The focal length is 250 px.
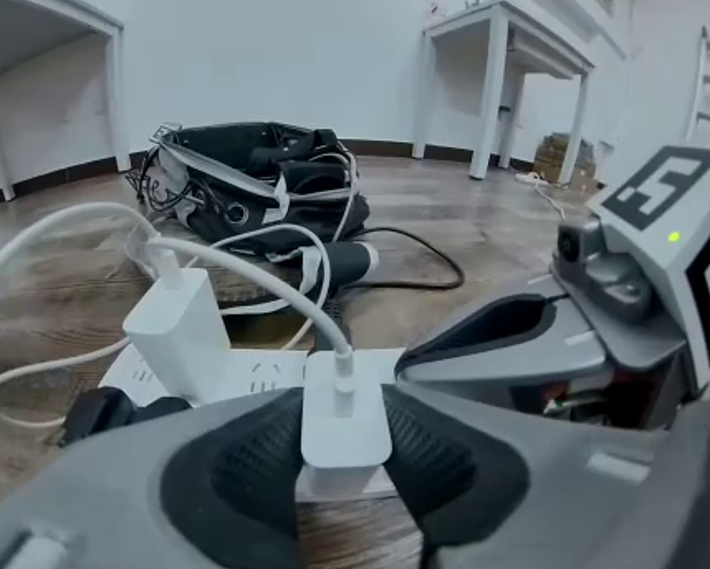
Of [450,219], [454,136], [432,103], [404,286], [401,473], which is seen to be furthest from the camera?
[454,136]

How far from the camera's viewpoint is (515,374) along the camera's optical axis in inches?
3.67

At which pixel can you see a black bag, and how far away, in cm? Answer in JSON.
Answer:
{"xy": [259, 166], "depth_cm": 40.2}

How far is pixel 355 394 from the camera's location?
93 mm

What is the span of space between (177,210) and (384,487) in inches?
18.76

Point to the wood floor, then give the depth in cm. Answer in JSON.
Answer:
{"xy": [475, 258], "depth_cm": 36.9}

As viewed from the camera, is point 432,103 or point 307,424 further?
point 432,103

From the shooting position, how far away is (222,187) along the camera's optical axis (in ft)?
0.925

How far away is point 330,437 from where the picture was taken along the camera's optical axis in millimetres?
84

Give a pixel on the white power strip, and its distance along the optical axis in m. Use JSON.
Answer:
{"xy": [249, 382], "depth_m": 0.146}

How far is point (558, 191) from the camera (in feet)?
3.516

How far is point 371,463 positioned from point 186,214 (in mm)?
432

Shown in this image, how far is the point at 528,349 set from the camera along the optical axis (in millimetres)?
98

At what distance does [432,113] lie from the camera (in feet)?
4.174

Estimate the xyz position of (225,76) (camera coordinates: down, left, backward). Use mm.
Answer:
(-990, 610, -883)

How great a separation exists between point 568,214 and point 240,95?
1.489m

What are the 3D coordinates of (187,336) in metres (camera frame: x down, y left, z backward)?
(0.026, 0.081, -0.107)

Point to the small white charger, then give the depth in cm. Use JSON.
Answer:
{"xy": [348, 414], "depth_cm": 8.9}

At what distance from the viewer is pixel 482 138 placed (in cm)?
89.4

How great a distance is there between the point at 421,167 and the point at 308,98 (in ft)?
2.214

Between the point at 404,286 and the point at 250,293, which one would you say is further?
the point at 404,286
